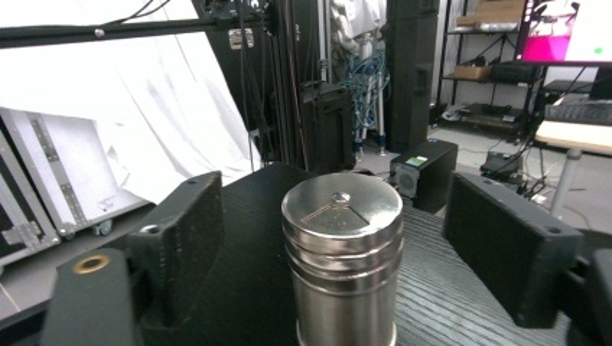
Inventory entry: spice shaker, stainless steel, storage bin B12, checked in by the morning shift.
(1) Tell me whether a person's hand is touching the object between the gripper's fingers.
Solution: No, no hand is touching it.
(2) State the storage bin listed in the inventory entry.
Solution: Bin B12
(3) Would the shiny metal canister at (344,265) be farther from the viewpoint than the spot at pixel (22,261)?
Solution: No.
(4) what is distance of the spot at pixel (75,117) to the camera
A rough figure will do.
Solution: 1.4 m.
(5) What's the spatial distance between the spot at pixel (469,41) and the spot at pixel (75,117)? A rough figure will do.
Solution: 2.9 m.
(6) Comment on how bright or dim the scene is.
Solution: The scene is brightly lit, with the white fabric looking very bright.
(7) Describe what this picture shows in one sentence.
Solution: A shiny metal canister stands on a dark table between two black gripper fingers, in a cluttered room with white fabric, equipment cases, cables, shelves and a monitor in the background.
